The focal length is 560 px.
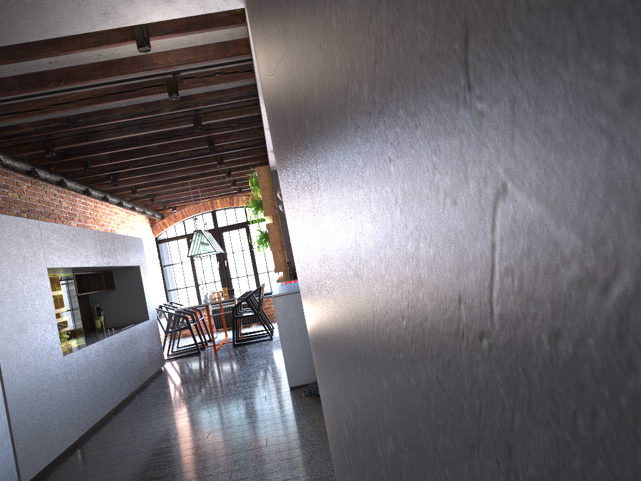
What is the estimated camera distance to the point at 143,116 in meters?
4.91

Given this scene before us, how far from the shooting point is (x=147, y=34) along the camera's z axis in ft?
11.0

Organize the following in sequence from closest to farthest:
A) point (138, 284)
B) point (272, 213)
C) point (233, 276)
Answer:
1. point (138, 284)
2. point (272, 213)
3. point (233, 276)

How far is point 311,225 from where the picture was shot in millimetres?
806

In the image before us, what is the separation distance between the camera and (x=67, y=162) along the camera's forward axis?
6369 mm

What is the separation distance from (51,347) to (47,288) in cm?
47

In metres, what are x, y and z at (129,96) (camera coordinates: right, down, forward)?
(-1.51, -1.17, 4.40)

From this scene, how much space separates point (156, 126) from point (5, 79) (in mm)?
1685

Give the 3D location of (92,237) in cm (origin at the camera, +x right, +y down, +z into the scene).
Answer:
(-231, -7, 562)

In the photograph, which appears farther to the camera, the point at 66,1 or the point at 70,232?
the point at 70,232

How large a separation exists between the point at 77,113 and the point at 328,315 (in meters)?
4.76

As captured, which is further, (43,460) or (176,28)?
(43,460)

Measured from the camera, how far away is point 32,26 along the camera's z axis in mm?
2611

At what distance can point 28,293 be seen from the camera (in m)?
4.03

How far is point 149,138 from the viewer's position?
5929mm

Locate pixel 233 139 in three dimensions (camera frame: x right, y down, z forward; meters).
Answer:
(-1.02, -1.22, 6.50)

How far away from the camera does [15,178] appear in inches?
226

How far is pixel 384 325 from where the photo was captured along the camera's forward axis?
1.02ft

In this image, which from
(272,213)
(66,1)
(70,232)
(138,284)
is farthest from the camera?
(272,213)

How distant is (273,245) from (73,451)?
4.29 m

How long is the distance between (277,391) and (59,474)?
1833mm

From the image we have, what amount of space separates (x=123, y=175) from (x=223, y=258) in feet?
13.6

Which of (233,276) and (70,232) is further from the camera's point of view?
(233,276)
